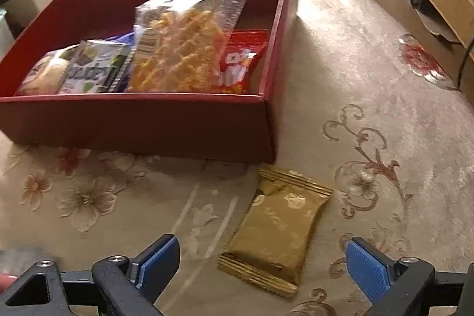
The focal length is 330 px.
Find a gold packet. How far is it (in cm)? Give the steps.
Position in the image: (266, 250)
Edges: (253, 284), (302, 176)
Size in the image = √((302 − 253)² + (284 − 176)²) = 119 px
True size ≈ 7.6 cm
Distance from the camera = focal length × true size ÷ size in the image = 330 × 7.6 ÷ 119 = 21.1 cm
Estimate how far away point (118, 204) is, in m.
0.227
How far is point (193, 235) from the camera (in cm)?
21.2
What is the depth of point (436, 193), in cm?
20.7
